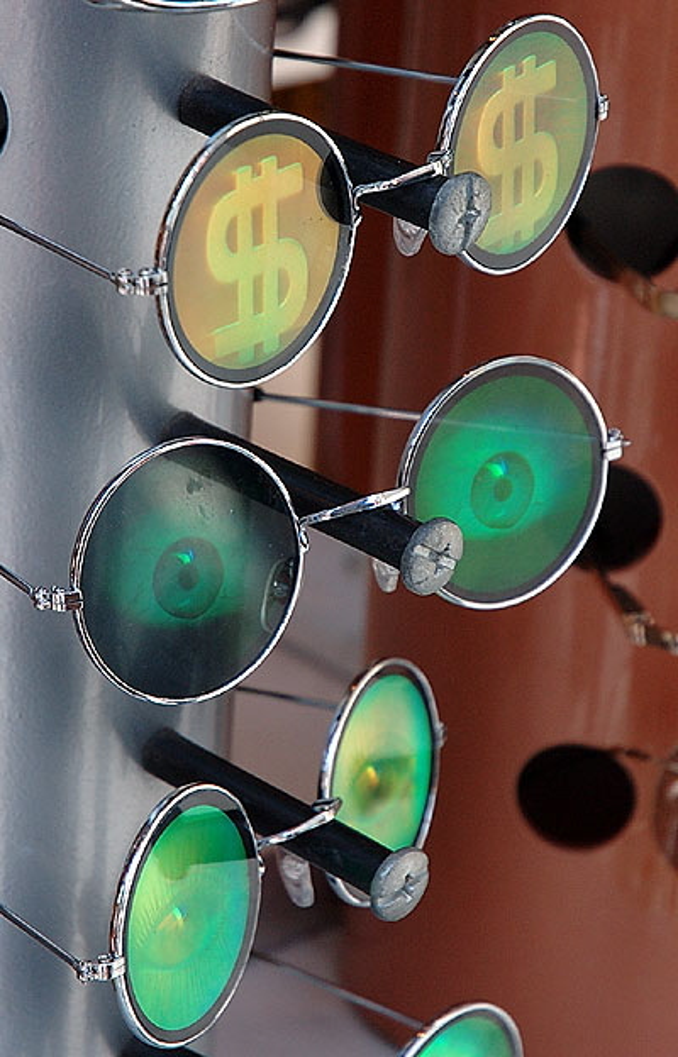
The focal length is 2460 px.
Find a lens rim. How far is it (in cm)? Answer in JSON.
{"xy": [173, 229], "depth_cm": 39.8}
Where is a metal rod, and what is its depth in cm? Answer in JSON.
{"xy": [363, 66], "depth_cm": 46.9}
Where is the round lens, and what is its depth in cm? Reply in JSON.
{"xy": [255, 249], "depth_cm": 41.5}
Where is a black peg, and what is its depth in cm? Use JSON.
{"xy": [288, 813], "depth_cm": 46.3}
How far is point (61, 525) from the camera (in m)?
0.44
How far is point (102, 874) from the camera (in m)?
0.46
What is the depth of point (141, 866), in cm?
43.6
